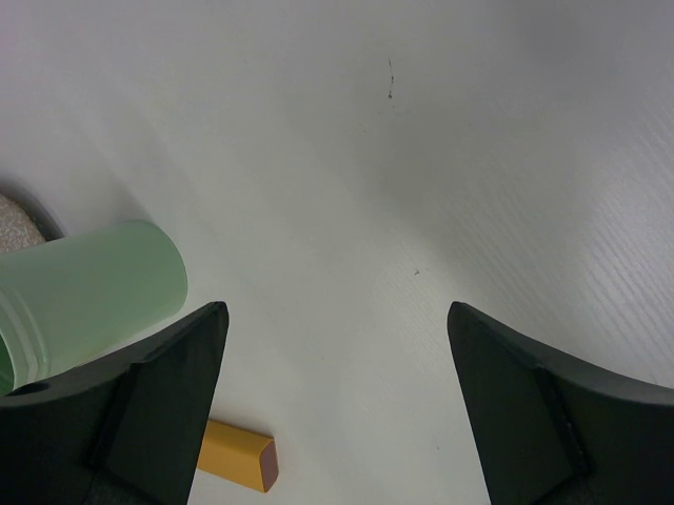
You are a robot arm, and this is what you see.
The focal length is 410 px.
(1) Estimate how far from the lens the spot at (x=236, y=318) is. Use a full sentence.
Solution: In this image, the depth of the spot at (x=236, y=318) is roughly 38.5 centimetres.
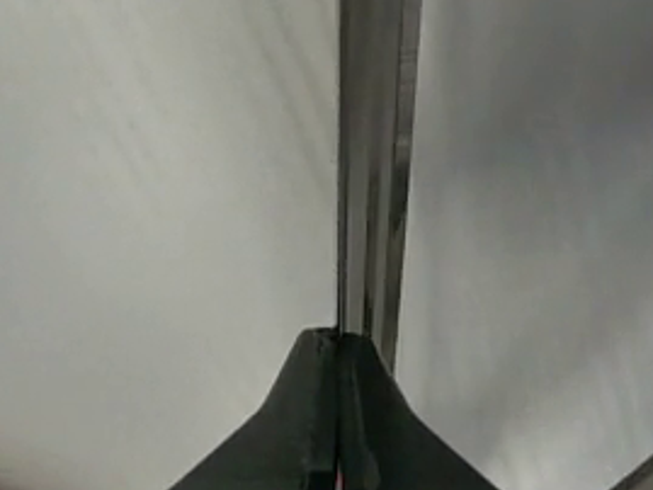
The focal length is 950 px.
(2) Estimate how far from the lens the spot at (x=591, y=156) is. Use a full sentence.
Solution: In this image, the depth of the spot at (x=591, y=156) is roughly 15.1 centimetres.
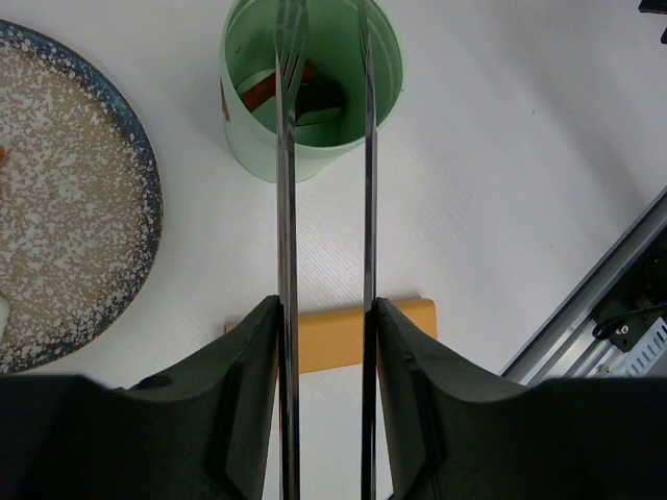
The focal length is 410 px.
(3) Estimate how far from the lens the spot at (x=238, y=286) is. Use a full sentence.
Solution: In this image, the depth of the spot at (x=238, y=286) is roughly 37.3 centimetres.
